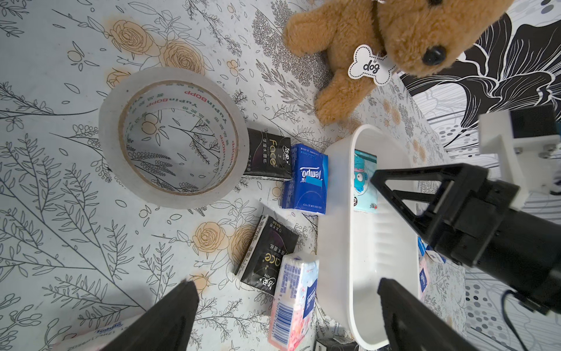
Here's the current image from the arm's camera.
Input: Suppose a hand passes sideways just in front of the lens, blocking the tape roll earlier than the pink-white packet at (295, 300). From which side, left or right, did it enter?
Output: Left.
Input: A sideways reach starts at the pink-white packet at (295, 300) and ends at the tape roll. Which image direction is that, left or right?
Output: Left.
